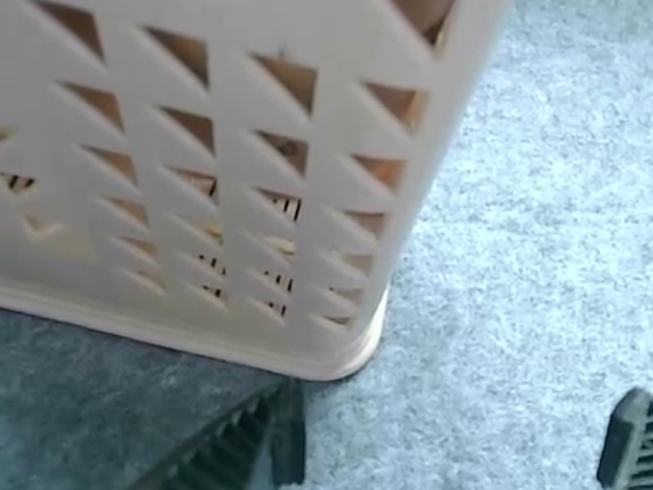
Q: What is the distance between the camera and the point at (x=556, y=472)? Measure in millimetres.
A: 179 millimetres
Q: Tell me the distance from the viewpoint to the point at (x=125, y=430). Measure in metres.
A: 0.171 metres
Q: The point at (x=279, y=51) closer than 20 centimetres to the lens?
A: yes
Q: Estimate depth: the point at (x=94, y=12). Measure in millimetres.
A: 92 millimetres
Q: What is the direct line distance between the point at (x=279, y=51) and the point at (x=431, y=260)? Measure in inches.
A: 5.0 inches
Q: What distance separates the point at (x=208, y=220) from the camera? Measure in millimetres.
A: 133 millimetres
